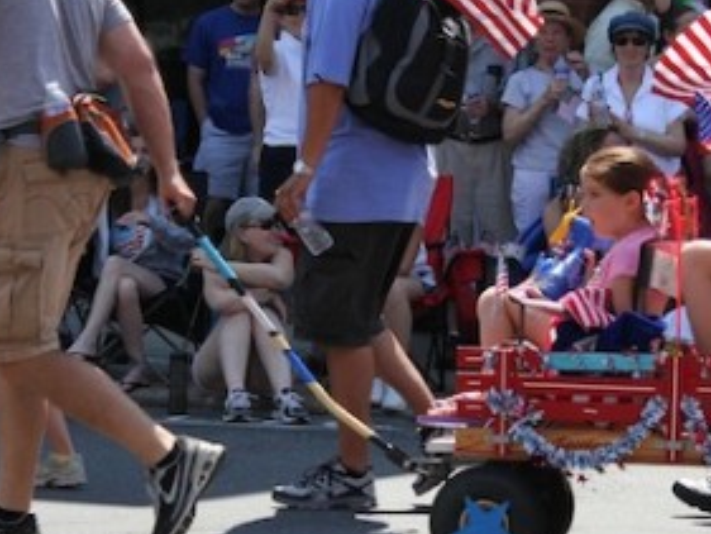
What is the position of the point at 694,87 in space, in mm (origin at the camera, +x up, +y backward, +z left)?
(514, -8484, -970)

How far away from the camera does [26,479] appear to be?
8.54m

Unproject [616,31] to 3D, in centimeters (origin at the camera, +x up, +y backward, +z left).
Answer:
(109, -1377, -121)

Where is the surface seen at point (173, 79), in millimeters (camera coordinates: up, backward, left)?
(1189, -18944, 1156)

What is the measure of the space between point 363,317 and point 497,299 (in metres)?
0.65

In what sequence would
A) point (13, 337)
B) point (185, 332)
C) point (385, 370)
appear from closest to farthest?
point (13, 337), point (385, 370), point (185, 332)

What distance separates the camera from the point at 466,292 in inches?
547

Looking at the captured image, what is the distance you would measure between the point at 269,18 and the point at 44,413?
6.25 metres

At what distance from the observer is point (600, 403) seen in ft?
27.1

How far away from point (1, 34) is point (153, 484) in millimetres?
1315

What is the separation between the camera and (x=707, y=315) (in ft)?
27.3

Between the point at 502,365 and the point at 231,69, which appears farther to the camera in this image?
the point at 231,69

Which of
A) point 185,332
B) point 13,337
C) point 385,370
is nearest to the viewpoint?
point 13,337

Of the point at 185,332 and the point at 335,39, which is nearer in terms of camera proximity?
the point at 335,39

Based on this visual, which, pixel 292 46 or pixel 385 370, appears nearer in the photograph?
pixel 385 370

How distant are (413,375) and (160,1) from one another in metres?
9.73

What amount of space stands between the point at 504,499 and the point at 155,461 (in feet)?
3.21

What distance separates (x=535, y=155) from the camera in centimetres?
1439

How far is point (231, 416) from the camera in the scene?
12.7 meters

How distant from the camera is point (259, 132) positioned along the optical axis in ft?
49.4

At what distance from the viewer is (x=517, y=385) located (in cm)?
827

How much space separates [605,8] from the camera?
14952mm

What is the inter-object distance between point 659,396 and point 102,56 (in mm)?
1856
